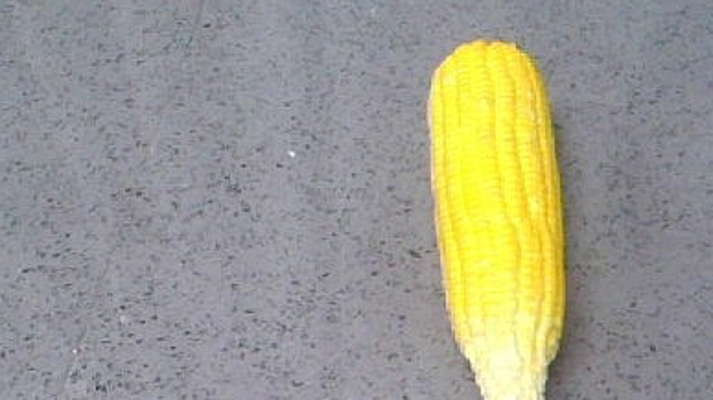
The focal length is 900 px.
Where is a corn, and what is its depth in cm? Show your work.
Position in the image: (494, 159)
Edges: (439, 242), (562, 231)
Apparent size = sqrt((562 - 439)^2 + (242 - 231)^2) = 123 px
Physical size ≈ 4.5 cm
Distance from the camera = focal length * physical size / apparent size = 900 * 4.5 / 123 = 32.9 cm
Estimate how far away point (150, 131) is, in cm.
41.7
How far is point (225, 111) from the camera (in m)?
0.428
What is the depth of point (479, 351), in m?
0.307
